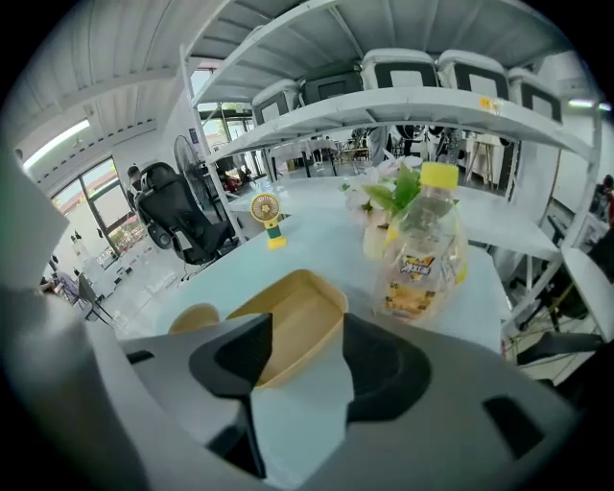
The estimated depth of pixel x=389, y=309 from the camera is 5.3 in.
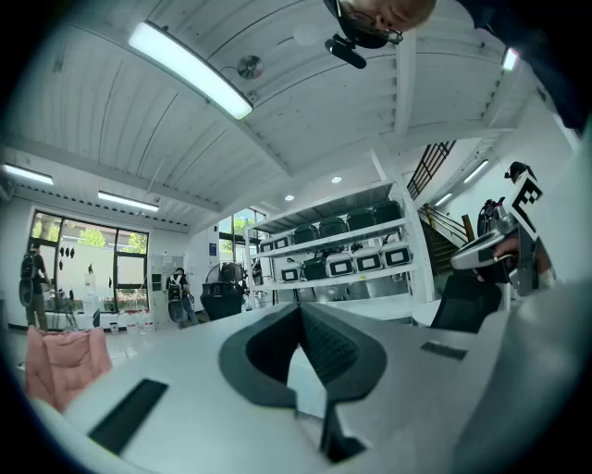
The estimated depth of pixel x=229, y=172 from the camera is 83.3 in.
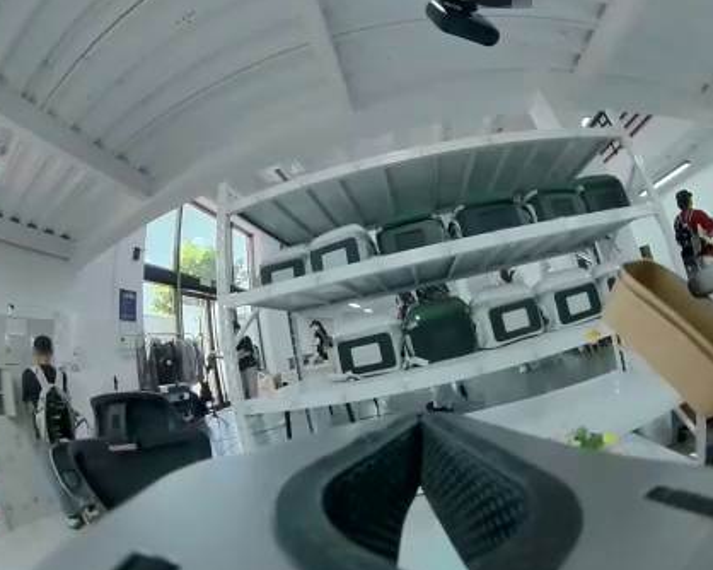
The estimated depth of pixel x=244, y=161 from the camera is 73.4 in.
